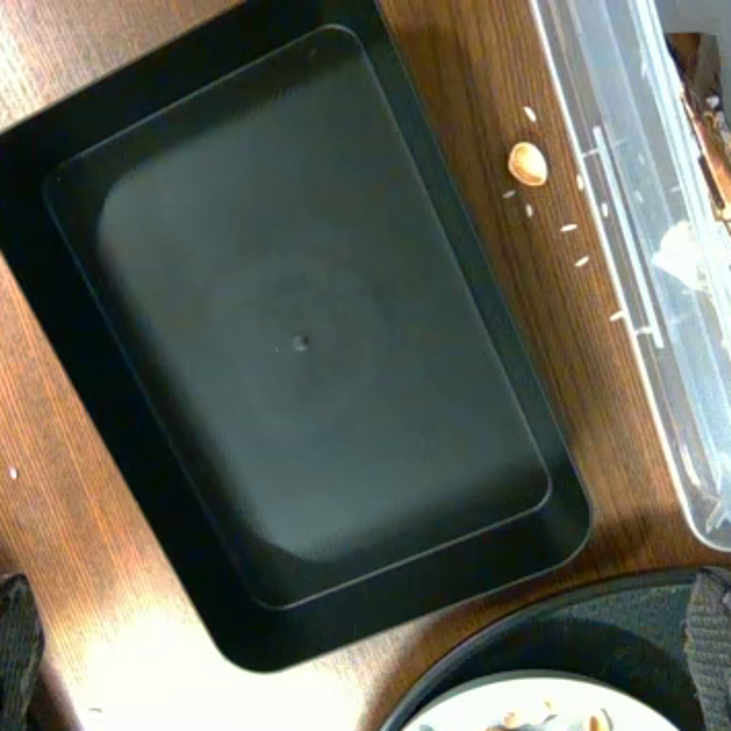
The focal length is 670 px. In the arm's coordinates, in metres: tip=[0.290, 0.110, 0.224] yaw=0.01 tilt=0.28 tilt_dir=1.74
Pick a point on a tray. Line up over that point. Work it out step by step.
Tray: at (223, 209)
Spot straight below the gripper: (388, 356)
Offset right in the image ≈ -0.078 m
Offset up in the image ≈ 0.069 m
Image right, in the arm's axes = (cos(yaw), sin(yaw)) = (cos(0.01), sin(0.01)) = (1.000, 0.010)
Image up, in the arm's axes = (-sin(yaw), cos(yaw)) = (-0.010, 1.000)
Move = offset right × image right + offset up × image up = -0.078 × (1.000, 0.010) + 0.069 × (-0.010, 1.000) = (-0.079, 0.068) m
Goal = tip + move = (0.290, 0.110) + (-0.079, 0.068) = (0.211, 0.178) m
Length of the move = √((-0.079)² + 0.068²) = 0.104 m
Lined up already (within 0.02 m)? 0.104 ≥ 0.02, so no
